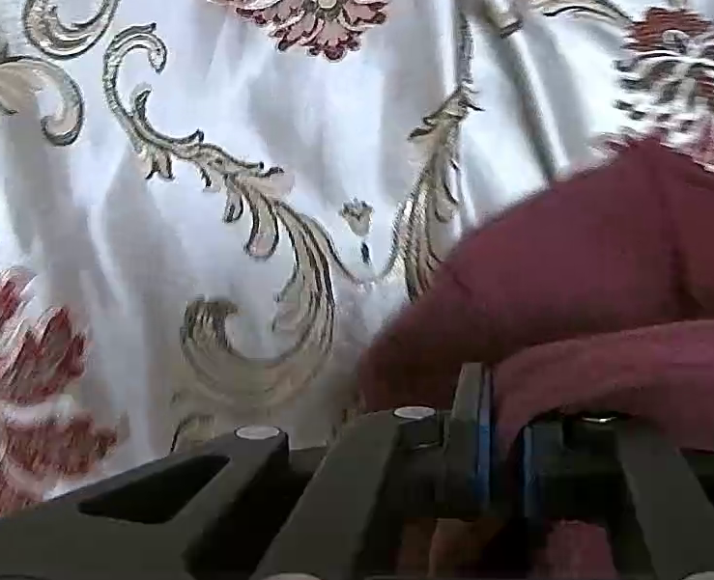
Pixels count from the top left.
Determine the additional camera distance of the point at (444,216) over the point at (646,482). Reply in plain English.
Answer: The camera's distance to the point at (444,216) is greater than its distance to the point at (646,482) by 7.7 inches.
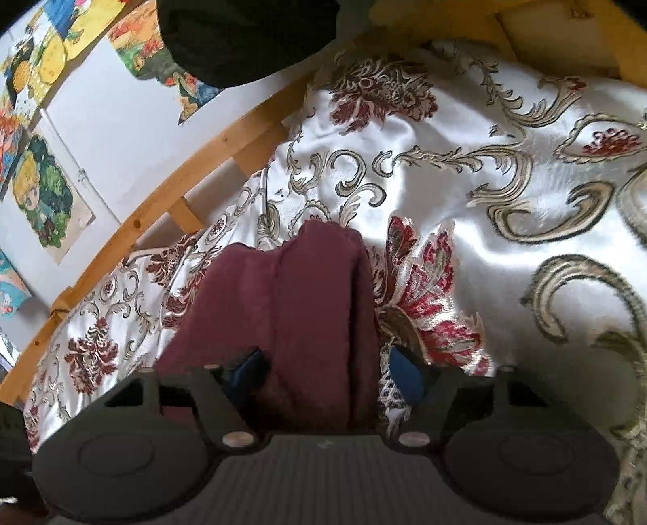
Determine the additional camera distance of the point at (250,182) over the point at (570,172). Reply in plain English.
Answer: The camera's distance to the point at (250,182) is greater than its distance to the point at (570,172) by 16.1 inches.
